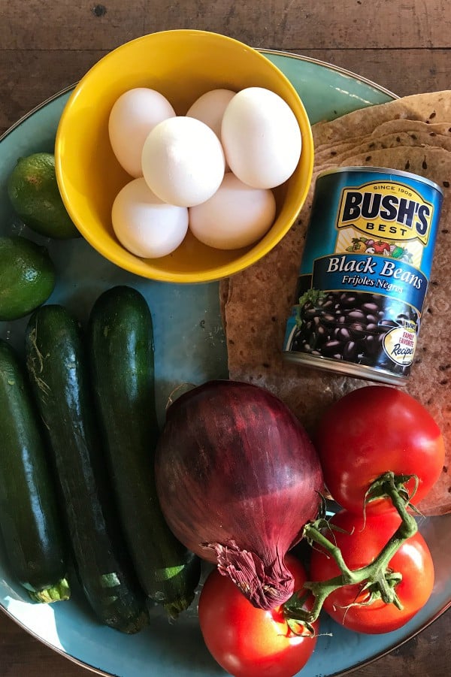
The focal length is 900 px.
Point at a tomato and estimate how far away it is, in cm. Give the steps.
Position in the image: (378, 444)
Endpoints: (319, 457), (438, 430)
Size in the image = √((438 − 319)² + (457 − 430)²) = 122 px
Actual size ≈ 6.7 cm
Depth = focal length × actual size ÷ size in the image = 900 × 6.7 ÷ 122 = 49.4 cm
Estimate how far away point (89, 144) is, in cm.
50.4
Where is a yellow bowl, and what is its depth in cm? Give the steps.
Position in the image: (181, 86)
Endpoints: (129, 269), (199, 32)
Size in the image = √((199 − 129)² + (269 − 32)²) = 247 px
Actual size ≈ 13.5 cm
Depth = focal length × actual size ÷ size in the image = 900 × 13.5 ÷ 247 = 49.2 cm
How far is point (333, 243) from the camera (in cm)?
49.4
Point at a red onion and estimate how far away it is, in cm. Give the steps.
Position in the image: (239, 484)
Endpoints: (212, 382), (270, 608)
Size in the image = √((270 − 212)² + (608 − 382)²) = 233 px
Actual size ≈ 12.3 cm
Depth = focal length × actual size ÷ size in the image = 900 × 12.3 ÷ 233 = 47.5 cm
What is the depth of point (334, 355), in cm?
48.7
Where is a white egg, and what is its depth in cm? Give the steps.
Position in the image: (261, 137)
Endpoints: (249, 87), (271, 187)
Size in the image = √((271 − 249)² + (187 − 87)²) = 102 px
Actual size ≈ 5.3 cm
Depth = focal length × actual size ÷ size in the image = 900 × 5.3 ÷ 102 = 46.8 cm
